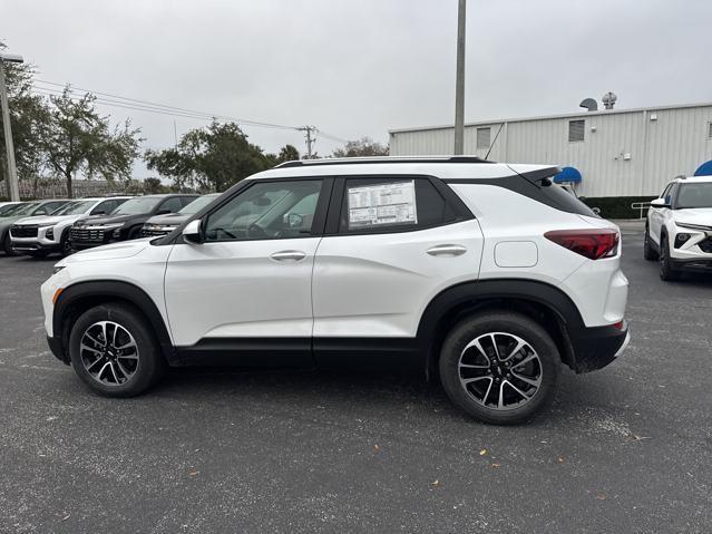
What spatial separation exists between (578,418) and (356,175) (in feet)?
7.60

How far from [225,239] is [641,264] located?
31.8ft

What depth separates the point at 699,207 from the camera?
842cm

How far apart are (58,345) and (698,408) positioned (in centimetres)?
486

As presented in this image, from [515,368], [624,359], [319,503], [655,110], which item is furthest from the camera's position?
[655,110]

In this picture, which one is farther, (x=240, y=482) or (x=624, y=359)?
(x=624, y=359)

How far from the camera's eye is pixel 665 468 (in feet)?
9.49

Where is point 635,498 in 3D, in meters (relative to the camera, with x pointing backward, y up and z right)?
(-2.62, -1.20, 1.45)

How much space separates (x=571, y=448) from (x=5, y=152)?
89.9ft

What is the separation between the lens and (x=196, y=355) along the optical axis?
376cm

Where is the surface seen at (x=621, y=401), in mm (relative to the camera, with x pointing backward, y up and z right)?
(-3818, -1017, 2000)

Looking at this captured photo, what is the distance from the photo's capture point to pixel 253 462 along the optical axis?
303 cm

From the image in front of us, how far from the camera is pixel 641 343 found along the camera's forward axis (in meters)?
5.24

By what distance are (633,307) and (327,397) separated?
4983mm

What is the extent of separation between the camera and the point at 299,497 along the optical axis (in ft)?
8.80

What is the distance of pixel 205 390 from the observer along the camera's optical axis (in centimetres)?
414

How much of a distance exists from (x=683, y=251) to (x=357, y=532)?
25.0 ft

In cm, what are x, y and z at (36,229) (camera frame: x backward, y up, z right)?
(-1289, 96, -813)

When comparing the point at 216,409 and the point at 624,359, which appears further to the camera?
the point at 624,359

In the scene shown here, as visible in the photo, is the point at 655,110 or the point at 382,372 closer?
the point at 382,372

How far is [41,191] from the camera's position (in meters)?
29.8

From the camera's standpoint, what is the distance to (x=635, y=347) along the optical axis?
5126mm

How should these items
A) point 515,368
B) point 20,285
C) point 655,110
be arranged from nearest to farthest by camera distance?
1. point 515,368
2. point 20,285
3. point 655,110
